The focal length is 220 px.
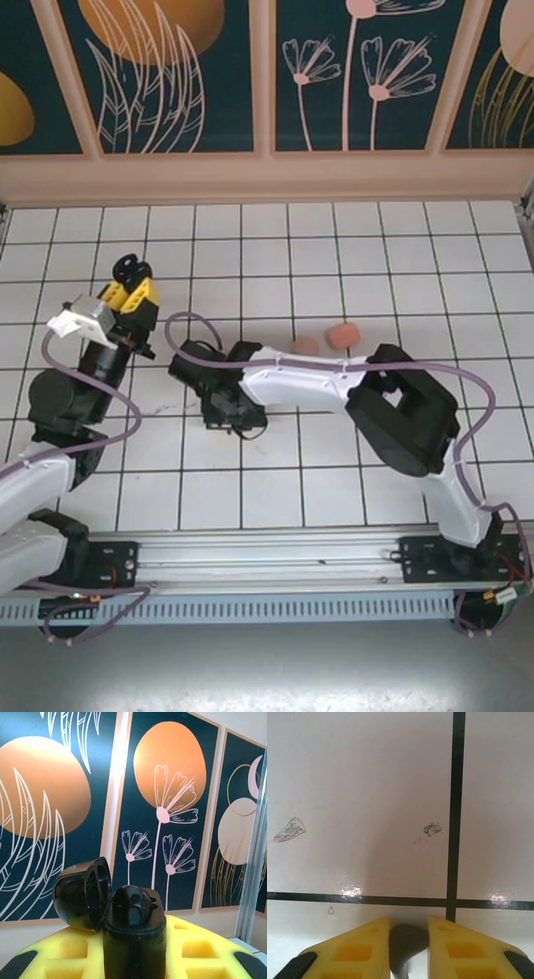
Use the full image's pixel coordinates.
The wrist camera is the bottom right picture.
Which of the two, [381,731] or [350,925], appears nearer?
[381,731]

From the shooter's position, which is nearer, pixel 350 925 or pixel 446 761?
pixel 446 761

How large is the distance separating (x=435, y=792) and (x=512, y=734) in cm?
3.0

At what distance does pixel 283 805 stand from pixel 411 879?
58 mm

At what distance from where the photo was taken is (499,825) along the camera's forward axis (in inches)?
3.09

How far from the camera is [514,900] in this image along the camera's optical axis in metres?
0.09

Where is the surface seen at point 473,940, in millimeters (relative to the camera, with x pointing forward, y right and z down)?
(70, 24, 31)

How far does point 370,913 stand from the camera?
3.72 inches

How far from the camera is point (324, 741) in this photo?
0.08 metres

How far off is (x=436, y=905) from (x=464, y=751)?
59mm

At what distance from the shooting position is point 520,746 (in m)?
0.07

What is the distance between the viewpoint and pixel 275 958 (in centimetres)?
10.8

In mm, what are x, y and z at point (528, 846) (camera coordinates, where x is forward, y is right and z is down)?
(79, 47, 0)

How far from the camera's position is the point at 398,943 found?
0.294 feet

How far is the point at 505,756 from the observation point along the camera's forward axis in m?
0.07
